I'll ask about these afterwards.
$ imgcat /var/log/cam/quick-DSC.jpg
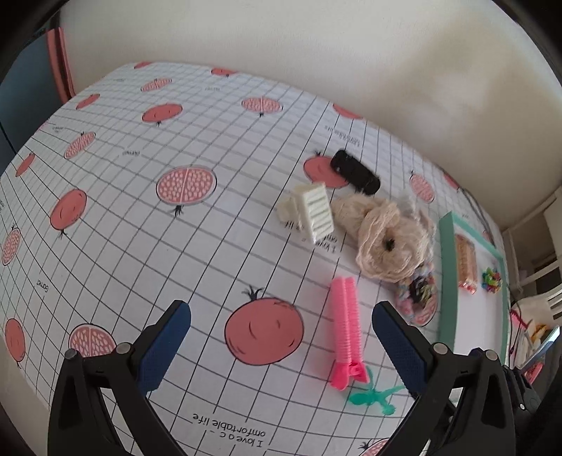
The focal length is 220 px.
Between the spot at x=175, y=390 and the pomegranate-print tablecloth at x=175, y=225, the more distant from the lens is the pomegranate-print tablecloth at x=175, y=225.
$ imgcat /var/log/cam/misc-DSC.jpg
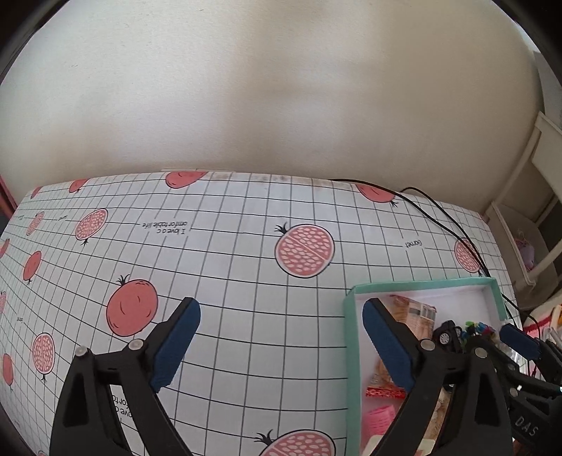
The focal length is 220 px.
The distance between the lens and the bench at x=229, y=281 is 7.9 inches.
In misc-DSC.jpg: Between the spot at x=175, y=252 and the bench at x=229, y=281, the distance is 2.9 inches.
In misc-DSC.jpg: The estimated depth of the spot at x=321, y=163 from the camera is 13.9 inches.
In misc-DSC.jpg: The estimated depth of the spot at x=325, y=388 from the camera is 5.8 inches.
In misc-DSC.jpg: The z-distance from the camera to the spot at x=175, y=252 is 8.5 inches.
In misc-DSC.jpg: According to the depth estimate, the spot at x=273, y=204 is 10.4 inches from the camera.
